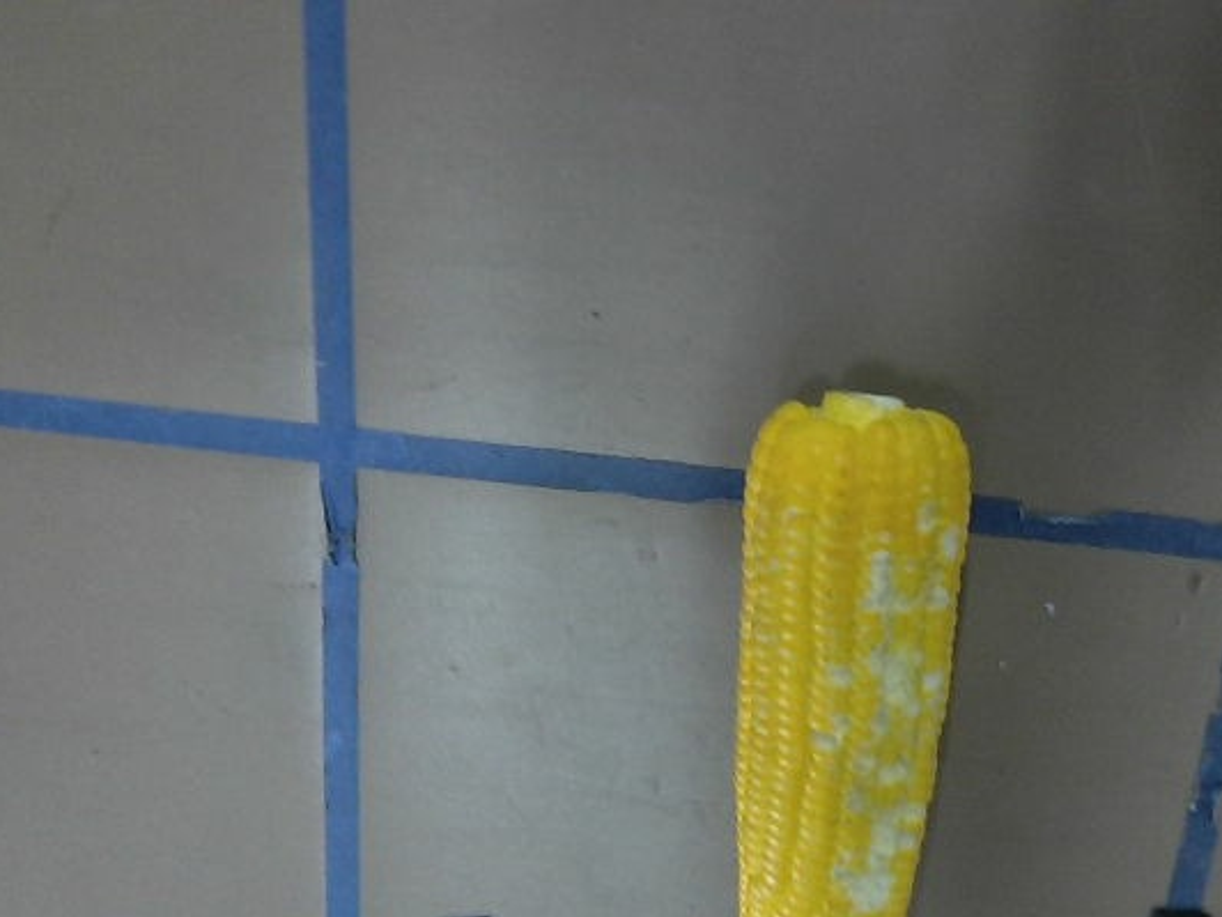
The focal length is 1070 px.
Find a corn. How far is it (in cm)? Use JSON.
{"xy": [857, 481], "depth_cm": 22.6}
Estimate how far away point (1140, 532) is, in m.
0.270
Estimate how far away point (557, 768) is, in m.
0.298
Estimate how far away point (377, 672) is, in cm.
29.2
